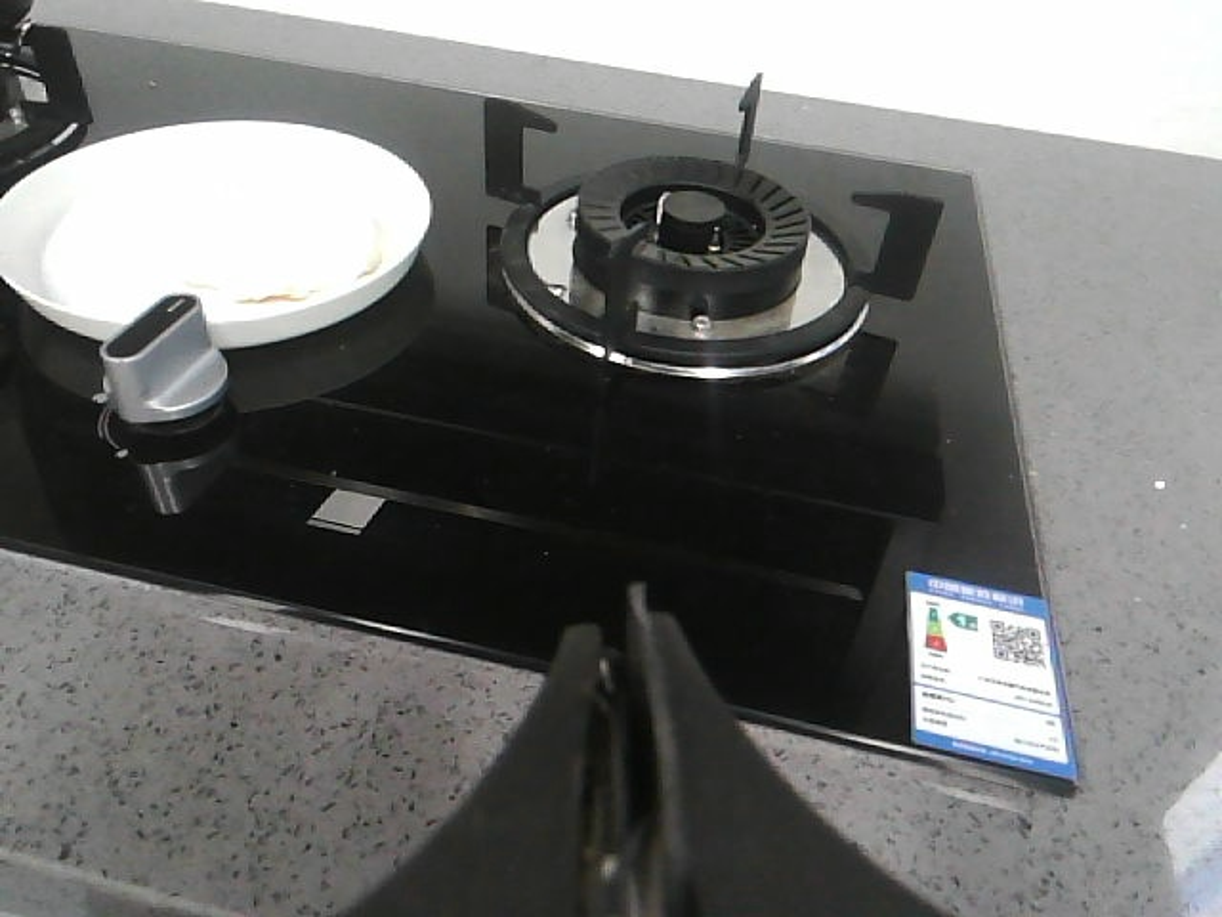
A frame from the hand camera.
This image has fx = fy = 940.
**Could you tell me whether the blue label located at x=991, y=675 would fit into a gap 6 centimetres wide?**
Yep

